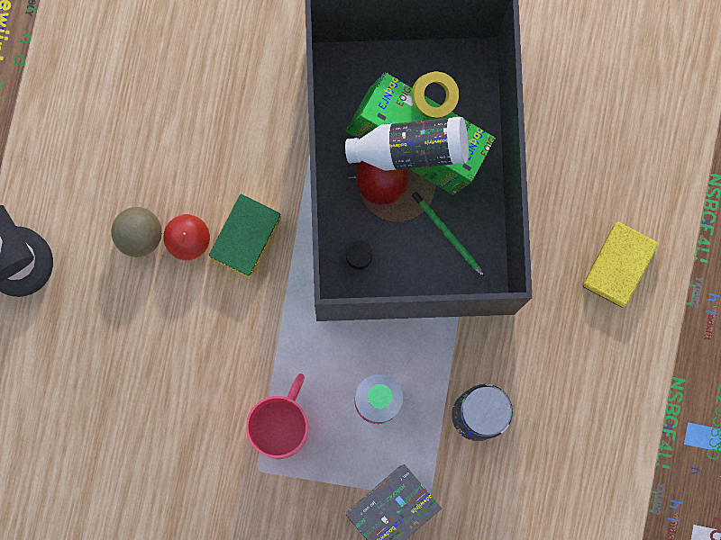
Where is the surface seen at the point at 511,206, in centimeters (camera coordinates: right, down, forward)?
(19.2, -8.1, 230.0)

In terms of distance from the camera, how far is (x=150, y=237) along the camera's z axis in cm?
232.5

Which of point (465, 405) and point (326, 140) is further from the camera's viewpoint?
point (326, 140)

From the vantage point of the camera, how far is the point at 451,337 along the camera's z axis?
7.782 feet

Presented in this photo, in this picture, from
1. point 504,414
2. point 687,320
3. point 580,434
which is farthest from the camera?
point 687,320

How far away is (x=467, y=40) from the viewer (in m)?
2.416

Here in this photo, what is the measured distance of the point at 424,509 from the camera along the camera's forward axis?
218.9 centimetres

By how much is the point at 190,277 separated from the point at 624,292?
56.7 cm

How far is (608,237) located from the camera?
236.7 centimetres

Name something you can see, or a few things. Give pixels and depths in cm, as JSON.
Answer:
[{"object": "jar", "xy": [482, 412], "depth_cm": 221.3}]

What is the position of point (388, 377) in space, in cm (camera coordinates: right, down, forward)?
(3.6, 13.5, 226.2)

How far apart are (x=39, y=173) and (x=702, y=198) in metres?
0.879

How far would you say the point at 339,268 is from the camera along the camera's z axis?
93.60 inches

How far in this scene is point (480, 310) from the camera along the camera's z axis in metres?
2.292

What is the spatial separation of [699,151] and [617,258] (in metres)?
0.190

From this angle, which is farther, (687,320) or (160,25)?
(687,320)

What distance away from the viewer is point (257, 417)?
7.717 ft

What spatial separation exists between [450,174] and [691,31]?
1.370 feet
